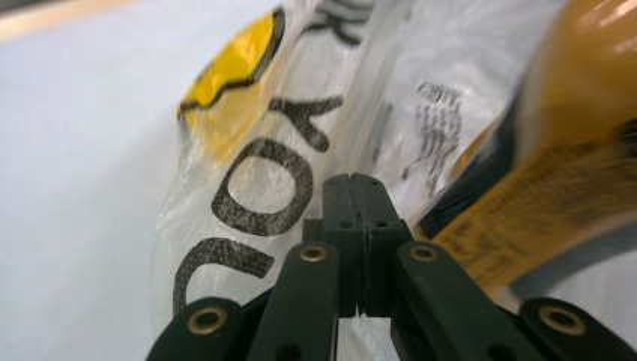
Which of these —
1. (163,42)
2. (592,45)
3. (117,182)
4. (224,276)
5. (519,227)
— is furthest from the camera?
(163,42)

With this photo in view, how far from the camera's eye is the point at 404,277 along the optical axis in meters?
0.07

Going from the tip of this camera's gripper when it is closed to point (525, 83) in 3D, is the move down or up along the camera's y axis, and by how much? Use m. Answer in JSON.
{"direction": "up", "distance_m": 0.032}

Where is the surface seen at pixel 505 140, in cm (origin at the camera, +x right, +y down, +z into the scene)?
(5.2, -1.1, 9.0)

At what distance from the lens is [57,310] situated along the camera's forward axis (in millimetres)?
127

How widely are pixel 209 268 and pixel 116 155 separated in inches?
3.50

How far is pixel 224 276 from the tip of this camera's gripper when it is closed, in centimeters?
6.1

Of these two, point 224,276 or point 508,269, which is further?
point 224,276

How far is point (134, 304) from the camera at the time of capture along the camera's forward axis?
0.13m

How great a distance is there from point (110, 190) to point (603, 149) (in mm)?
187

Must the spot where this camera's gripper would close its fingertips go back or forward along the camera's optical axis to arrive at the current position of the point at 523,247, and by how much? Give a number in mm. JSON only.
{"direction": "back", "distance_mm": 19}

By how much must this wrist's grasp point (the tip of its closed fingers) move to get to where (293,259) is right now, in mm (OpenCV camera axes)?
(-15, 9, -43)

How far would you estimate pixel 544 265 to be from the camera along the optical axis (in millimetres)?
95

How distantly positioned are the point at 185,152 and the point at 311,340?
0.505 feet

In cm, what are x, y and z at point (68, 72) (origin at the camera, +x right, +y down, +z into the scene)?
(-15.8, -6.8, 20.4)

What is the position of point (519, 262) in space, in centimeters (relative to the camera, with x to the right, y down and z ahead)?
(6.1, 2.5, 9.8)

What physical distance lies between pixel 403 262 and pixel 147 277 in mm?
117

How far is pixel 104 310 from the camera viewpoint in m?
0.13

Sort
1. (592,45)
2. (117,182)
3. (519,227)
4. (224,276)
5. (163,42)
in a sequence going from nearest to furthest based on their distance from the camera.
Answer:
(592,45)
(519,227)
(224,276)
(117,182)
(163,42)

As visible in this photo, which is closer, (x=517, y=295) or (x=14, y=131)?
(x=517, y=295)

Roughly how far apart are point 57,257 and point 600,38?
193 millimetres

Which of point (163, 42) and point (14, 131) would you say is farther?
point (163, 42)

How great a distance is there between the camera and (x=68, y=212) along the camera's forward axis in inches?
5.93

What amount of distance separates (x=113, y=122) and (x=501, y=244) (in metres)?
0.20

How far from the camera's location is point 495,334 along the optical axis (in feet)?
0.16

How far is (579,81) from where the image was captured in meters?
0.07

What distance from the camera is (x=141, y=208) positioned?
15.8cm
